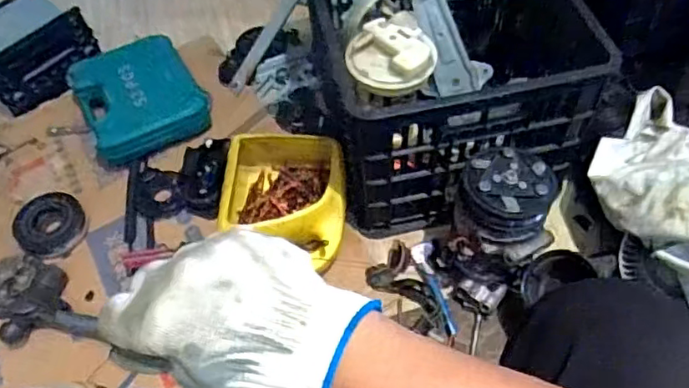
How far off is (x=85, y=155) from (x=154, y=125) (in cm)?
14.7

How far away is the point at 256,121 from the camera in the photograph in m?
1.07

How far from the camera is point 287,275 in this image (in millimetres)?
302

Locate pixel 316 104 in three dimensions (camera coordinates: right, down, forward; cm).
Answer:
(-5.1, -16.4, 107.6)

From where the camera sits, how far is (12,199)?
1.01 m

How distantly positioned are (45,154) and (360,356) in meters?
0.97

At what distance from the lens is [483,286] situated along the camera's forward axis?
803mm

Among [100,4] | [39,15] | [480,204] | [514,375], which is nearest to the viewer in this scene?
[514,375]

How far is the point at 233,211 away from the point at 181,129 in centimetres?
21.7

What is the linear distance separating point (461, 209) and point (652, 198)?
0.770 feet

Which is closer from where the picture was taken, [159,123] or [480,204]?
[480,204]

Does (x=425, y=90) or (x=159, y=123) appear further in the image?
(x=159, y=123)

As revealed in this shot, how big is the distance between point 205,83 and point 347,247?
17.94 inches

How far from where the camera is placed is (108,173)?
3.367 ft

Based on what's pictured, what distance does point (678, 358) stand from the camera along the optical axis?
13.29 inches

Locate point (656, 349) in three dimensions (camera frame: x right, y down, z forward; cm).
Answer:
(18.1, 9.0, 33.7)

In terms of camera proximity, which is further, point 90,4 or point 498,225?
point 90,4

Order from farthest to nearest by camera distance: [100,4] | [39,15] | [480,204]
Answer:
[100,4] > [39,15] > [480,204]

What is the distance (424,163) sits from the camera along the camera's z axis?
80.3cm

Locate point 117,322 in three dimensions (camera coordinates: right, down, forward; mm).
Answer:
(-116, 66, 299)

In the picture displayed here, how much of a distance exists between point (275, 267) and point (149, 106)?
0.82 m

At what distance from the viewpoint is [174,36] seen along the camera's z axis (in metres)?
1.24

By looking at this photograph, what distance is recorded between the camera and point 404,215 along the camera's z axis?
0.90 m
